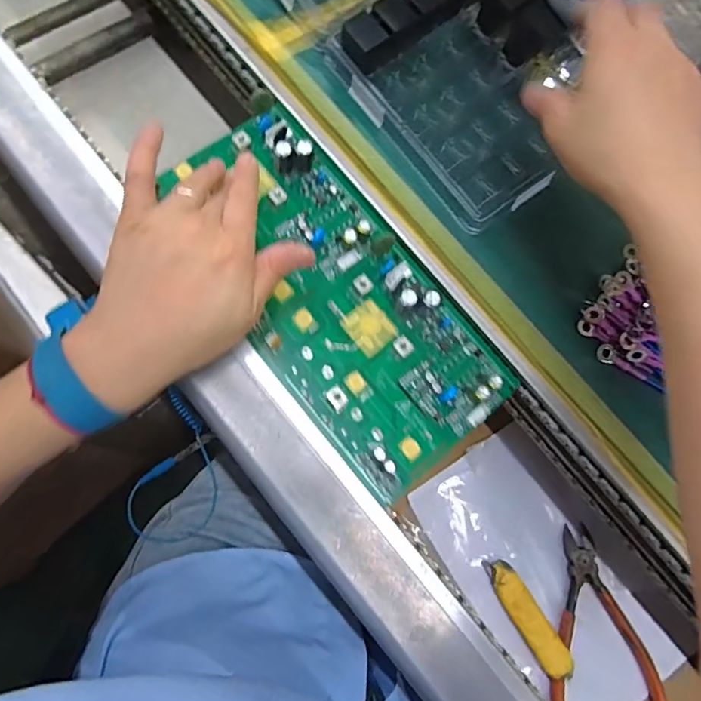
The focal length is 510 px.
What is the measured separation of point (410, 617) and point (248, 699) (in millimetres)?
92

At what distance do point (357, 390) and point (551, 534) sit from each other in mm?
223

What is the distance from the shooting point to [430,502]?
1.341 ft

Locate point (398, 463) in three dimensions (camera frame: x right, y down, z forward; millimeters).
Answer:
(30, 70, 315)

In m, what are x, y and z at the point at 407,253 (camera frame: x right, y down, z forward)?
(0.039, -0.067, 0.347)

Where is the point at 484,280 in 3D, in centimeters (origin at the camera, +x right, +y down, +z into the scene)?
(8.9, -4.7, 33.7)

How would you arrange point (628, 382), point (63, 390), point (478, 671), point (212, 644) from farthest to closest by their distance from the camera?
1. point (212, 644)
2. point (628, 382)
3. point (478, 671)
4. point (63, 390)

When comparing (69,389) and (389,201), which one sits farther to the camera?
(389,201)

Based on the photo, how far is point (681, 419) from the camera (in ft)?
0.749

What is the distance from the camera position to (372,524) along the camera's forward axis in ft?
0.957

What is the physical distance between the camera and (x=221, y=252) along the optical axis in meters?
0.264

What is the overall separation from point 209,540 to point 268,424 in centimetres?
21.5

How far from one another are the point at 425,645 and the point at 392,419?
0.413 feet

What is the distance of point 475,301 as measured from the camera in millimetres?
341

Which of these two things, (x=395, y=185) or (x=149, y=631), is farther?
(x=149, y=631)

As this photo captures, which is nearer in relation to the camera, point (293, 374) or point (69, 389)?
point (69, 389)

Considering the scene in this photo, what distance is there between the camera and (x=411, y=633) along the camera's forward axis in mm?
284

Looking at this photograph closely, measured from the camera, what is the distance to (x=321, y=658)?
1.247 ft

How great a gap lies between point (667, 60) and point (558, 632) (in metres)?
0.390

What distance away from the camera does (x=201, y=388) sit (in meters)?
0.297

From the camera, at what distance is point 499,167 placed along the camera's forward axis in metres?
0.348

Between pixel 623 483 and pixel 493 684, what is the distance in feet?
0.476

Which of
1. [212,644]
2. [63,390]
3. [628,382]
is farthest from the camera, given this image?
[212,644]
